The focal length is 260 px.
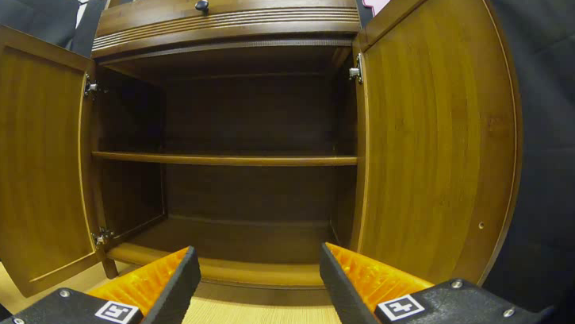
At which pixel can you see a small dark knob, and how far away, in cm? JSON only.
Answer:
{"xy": [201, 5], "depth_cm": 37.1}

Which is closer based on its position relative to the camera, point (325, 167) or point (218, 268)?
point (218, 268)

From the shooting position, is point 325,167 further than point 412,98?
Yes

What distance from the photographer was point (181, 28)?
0.39 m

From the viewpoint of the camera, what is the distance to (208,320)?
17.99 inches

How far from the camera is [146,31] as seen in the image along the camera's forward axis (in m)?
0.40

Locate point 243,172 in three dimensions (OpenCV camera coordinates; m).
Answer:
(-0.143, 0.042, 0.831)

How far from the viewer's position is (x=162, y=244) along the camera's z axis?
2.065ft

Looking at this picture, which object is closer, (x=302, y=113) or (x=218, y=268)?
(x=218, y=268)

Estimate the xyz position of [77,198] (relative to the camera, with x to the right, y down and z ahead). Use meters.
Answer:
(-0.450, 0.110, 0.410)

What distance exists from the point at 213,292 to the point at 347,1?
2.694 feet

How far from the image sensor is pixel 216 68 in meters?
0.58

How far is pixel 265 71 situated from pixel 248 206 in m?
0.49

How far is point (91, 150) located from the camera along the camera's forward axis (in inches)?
17.61

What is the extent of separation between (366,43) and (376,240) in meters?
0.34

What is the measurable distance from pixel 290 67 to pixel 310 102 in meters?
0.19

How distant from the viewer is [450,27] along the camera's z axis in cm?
15.3

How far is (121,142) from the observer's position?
563 millimetres

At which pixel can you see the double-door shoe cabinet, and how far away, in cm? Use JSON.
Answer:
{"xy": [228, 29], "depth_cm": 39.3}
